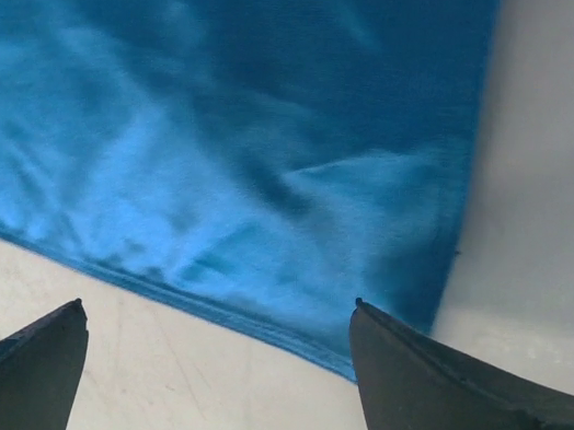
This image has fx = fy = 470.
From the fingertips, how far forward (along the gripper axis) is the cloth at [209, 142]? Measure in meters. Approximately 0.050 m
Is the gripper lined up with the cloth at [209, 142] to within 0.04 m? Yes
